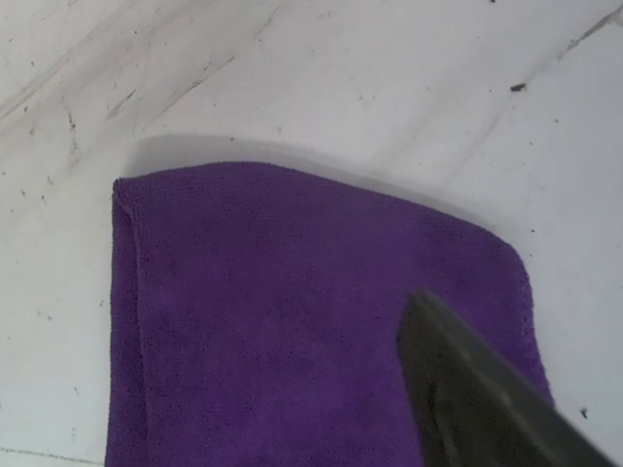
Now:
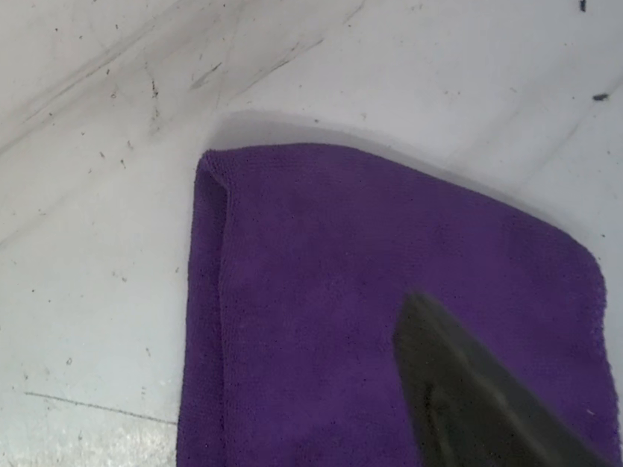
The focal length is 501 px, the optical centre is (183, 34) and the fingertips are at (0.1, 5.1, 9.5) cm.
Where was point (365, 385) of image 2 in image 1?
[293, 409]
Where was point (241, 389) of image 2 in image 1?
[163, 423]
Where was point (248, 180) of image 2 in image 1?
[153, 207]
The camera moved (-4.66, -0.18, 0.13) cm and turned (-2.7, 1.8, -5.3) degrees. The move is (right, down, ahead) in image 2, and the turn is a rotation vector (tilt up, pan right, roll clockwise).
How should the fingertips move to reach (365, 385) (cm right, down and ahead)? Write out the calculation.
Match in image 1: (293, 409)
Lens distortion: small
With the camera's turn undone = (293, 409) rotated by (2.7, -1.8, 5.3) degrees = (241, 379)
Shift in x = 241 - 365 = -124 px
Pixels from centre = 241 - 183 = 58 px
Depth = (focal length · move right - pixels from centre · move ahead) / shift = (501 · (-4.66) - 58 · 0.13) / (-124) = (-2334.66 - 7.54) / (-124) = -2342.2 / (-124) = 18.9 cm
Right of the camera ≈ 6.9 cm
Down from the camera ≈ 12.4 cm
From the fingertips = (right, down, depth) - fingertips = (6.9, 12.4, 18.9) - (0.1, 5.1, 9.5) = (6.8, 7.3, 9.4) cm
Between the fingers? no
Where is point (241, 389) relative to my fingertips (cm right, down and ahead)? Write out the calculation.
Match in image 1: (163, 423)
Lens distortion: small
With the camera's turn undone = (163, 423) rotated by (2.7, -1.8, 5.3) degrees = (114, 383)
Shift in x = 114 - 241 = -127 px
Pixels from centre = 114 - 183 = -69 px
Depth = (focal length · move right - pixels from centre · move ahead) / shift = (501 · (-4.66) - (-69) · 0.13) / (-127) = (-2334.66 - (-8.97)) / (-127) = -2325.69 / (-127) = 18.3 cm
Right of the camera ≈ 2.1 cm
Down from the camera ≈ 12.1 cm
From the fingertips = (right, down, depth) - fingertips = (2.1, 12.1, 18.3) - (0.1, 5.1, 9.5) = (2.0, 7.0, 8.8) cm
Between the fingers? no
